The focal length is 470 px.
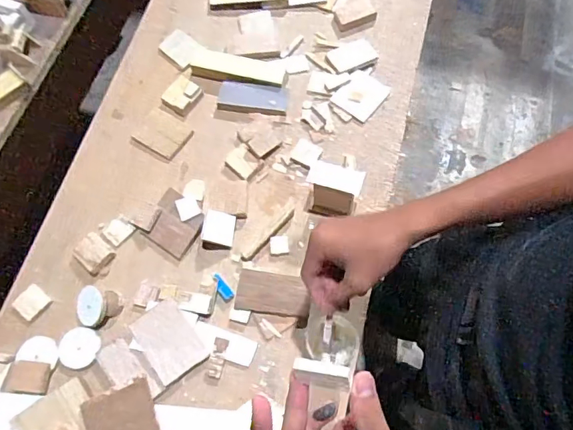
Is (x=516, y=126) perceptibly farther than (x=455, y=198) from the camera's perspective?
Yes

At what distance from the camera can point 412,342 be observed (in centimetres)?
44.6

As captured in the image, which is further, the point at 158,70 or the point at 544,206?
the point at 158,70

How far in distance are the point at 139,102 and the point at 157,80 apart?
5.1 centimetres

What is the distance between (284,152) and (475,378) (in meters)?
0.481

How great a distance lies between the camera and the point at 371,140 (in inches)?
31.02

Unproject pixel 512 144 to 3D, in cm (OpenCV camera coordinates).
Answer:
(79.8, -24.8, 160.8)

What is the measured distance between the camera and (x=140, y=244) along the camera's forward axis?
0.733m

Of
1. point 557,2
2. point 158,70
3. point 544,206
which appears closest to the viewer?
point 544,206

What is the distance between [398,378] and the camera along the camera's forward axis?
442mm

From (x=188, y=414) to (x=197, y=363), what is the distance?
67mm

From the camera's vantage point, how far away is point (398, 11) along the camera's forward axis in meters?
0.890

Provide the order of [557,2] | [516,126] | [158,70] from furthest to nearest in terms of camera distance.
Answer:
[557,2] > [516,126] > [158,70]

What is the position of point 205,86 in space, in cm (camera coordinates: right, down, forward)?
(-13.9, -22.2, 82.1)

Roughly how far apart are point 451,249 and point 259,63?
0.530 metres

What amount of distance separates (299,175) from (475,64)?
1.285 meters

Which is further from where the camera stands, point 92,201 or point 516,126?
point 516,126

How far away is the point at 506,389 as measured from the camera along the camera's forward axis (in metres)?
0.402

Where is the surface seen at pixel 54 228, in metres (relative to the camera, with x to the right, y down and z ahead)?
(-0.357, 0.021, 0.749)

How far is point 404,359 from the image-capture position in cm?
44.5

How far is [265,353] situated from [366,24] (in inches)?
24.18

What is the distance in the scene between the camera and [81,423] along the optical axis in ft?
2.015

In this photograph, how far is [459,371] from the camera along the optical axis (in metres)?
0.422
